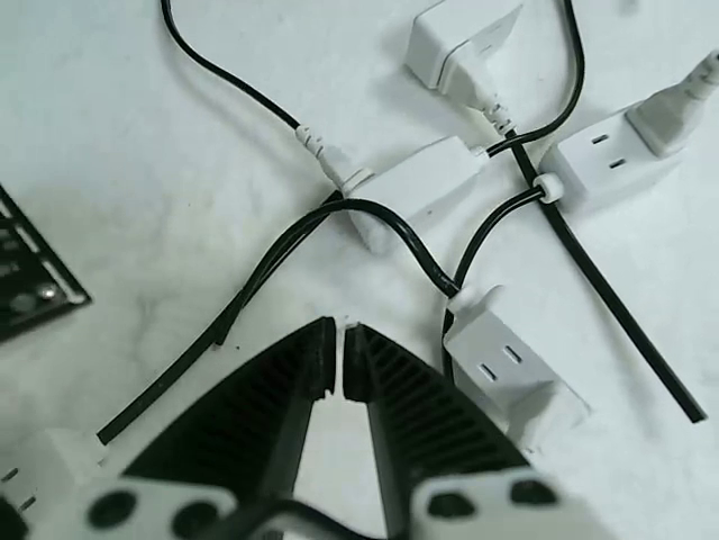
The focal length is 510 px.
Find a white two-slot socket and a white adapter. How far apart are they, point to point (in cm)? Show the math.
White two-slot socket: at (604, 163), depth ≈ 19.5 cm
White adapter: at (502, 376), depth ≈ 16.8 cm
Difference across the image ≈ 8.8 cm
Depth difference = 19.5 − 16.8 = 2.7 cm
Total distance = √(difference across the image² + depth difference²) = √(8.8² + 2.7²) = 9.2 cm
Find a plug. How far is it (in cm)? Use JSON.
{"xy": [665, 120], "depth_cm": 18.5}
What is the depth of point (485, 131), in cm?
22.9
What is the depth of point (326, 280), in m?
0.21
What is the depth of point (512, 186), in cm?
21.9
